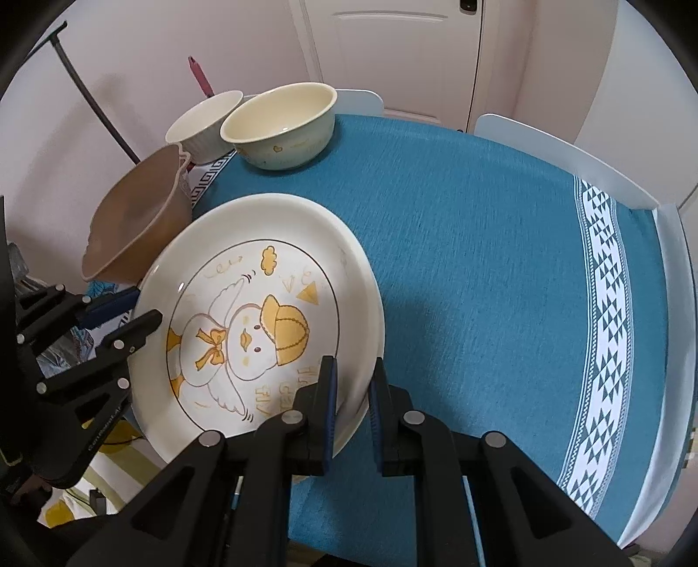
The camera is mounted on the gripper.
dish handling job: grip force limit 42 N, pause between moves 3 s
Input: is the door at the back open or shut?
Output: the door at the back looks shut.
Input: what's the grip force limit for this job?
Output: the grip force limit is 42 N.
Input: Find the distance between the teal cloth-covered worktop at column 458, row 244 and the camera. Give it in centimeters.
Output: 17.8 cm
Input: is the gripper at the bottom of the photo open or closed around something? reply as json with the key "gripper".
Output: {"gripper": "closed"}
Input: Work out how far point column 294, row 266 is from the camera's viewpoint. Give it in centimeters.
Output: 15.5 cm
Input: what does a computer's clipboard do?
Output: it temporarily holds whatever you copy or cut so you can paste it somewhere else.
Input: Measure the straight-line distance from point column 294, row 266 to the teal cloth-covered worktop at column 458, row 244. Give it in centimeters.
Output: 11.5 cm
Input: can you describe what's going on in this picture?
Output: black robot grippers are holding a cream plate with a cartoon bird on it over a table covered in blue-teal cloth. a couple of pale bowls and a brown container sit at the far left of the table. there's a white door and plain walls behind.
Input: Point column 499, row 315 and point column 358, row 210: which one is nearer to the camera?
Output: Point column 499, row 315
